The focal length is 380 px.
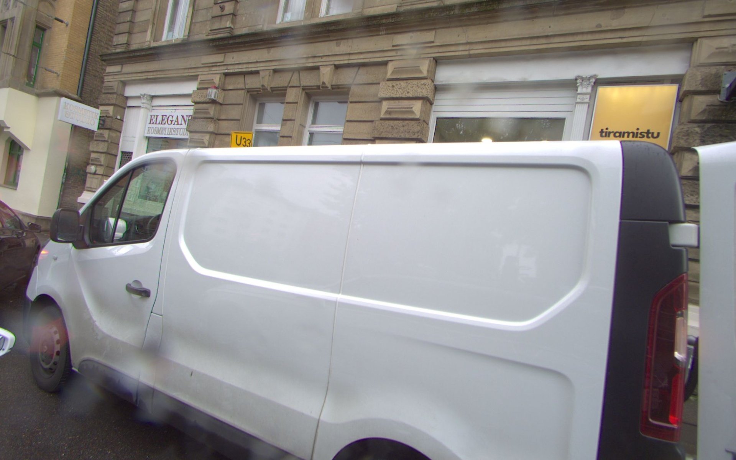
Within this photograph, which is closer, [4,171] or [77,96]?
[77,96]

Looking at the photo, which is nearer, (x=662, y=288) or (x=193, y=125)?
(x=662, y=288)

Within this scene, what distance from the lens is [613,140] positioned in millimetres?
1192

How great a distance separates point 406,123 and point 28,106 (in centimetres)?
1739

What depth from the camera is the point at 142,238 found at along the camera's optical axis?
2.29 m

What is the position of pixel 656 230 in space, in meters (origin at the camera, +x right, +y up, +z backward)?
(0.88, 0.03, -1.16)

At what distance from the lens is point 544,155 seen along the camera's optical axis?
3.92 feet

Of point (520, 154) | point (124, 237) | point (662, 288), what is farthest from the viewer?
point (124, 237)

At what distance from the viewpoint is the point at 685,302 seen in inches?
45.9

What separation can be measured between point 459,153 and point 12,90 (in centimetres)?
1762

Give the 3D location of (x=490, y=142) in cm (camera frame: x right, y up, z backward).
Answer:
(42, 33, -131)

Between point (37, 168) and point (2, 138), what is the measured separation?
3.69 m

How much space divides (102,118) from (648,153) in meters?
13.8

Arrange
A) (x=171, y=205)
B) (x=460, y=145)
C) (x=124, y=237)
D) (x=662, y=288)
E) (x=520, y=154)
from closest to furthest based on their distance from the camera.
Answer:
(x=662, y=288)
(x=520, y=154)
(x=460, y=145)
(x=171, y=205)
(x=124, y=237)

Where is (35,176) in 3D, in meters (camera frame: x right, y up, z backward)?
(-11.67, 2.15, -13.23)

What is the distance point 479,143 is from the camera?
1.32 m

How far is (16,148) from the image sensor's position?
50.1ft

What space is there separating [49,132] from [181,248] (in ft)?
49.5

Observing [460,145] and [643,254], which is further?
[460,145]

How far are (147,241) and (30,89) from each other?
15857mm

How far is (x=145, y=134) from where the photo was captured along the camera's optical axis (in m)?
10.5

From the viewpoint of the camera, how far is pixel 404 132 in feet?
5.26

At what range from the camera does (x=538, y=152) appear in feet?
3.93
